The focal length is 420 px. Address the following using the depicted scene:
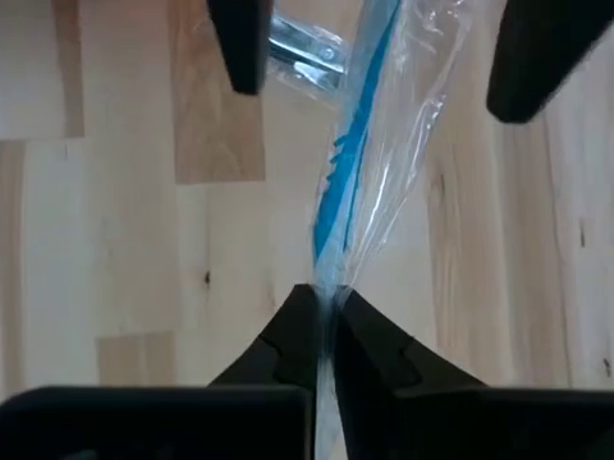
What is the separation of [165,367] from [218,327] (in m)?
0.032

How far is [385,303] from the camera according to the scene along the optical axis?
22.0 cm

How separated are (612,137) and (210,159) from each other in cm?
23.0

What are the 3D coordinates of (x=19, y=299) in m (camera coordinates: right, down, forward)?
(-0.137, 0.033, 0.189)

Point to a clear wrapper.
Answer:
(354, 166)

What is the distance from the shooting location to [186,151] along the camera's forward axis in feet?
0.677

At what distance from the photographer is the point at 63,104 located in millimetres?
197

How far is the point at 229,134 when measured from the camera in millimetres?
211

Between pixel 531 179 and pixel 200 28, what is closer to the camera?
pixel 200 28

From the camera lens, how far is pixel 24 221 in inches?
7.51

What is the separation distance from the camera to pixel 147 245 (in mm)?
200

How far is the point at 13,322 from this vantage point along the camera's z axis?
0.616ft

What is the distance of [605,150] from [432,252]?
0.122 meters

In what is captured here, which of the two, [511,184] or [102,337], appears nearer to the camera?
[102,337]

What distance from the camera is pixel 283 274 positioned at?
0.694 ft

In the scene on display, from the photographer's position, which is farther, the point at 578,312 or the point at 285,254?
the point at 578,312

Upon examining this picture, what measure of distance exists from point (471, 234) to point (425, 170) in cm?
4.3

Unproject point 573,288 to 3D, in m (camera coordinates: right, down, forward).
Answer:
(0.149, 0.033, 0.240)
